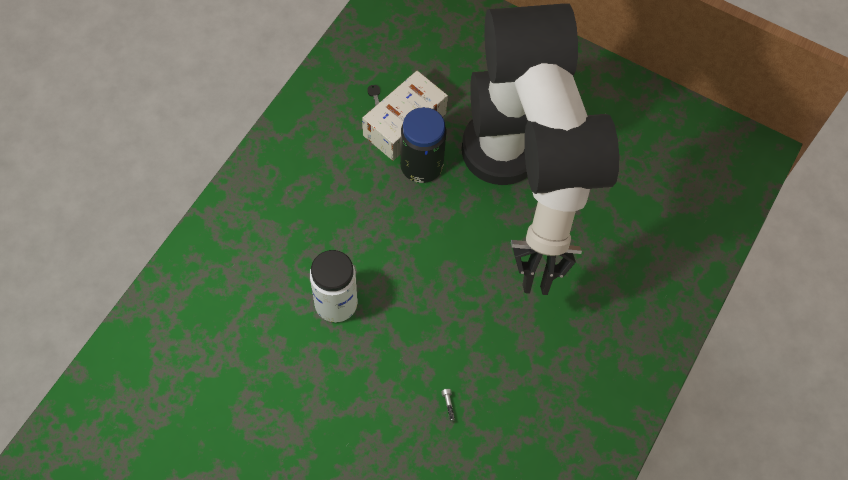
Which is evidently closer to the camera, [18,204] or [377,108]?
[377,108]

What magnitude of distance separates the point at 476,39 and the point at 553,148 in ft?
1.768

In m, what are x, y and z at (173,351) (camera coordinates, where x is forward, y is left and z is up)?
(1.637, 0.384, -0.171)

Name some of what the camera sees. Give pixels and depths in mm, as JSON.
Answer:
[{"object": "jar", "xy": [422, 145], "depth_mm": 1664}]

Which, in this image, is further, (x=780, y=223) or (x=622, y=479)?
(x=780, y=223)

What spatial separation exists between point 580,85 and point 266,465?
0.839 meters

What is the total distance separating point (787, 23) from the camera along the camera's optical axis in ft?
9.860

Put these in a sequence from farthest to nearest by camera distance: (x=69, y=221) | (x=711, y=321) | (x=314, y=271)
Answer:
(x=69, y=221) → (x=711, y=321) → (x=314, y=271)

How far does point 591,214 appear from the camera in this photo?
176.0cm

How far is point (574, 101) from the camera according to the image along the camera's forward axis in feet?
4.728

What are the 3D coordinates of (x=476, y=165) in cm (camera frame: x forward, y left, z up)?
(175.5, -8.6, 12.2)

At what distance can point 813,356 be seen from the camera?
8.470ft

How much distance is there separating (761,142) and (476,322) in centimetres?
59.7

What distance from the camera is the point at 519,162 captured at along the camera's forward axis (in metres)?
1.757

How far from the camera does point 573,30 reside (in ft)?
4.644

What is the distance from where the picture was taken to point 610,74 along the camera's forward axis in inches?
73.98

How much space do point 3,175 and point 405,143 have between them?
1477 mm

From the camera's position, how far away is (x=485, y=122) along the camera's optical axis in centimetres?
162.5
